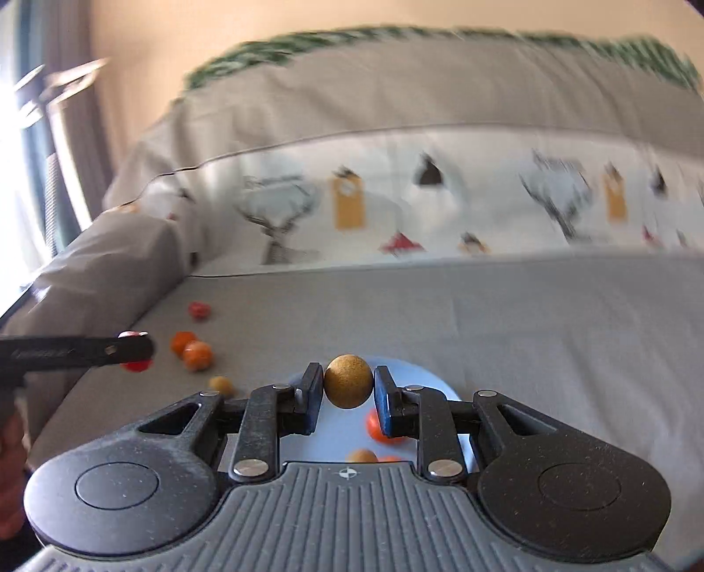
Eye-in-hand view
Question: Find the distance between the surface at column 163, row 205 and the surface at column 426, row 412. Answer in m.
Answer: About 0.707 m apart.

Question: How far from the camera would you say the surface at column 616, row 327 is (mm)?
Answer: Roughly 337 mm from the viewpoint.

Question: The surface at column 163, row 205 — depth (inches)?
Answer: I'd say 23.9 in.

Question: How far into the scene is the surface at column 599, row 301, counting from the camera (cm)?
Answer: The surface at column 599, row 301 sits about 39.1 cm away.

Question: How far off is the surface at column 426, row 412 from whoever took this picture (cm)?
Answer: Estimated at 8.4 cm.

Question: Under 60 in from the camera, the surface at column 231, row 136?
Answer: yes

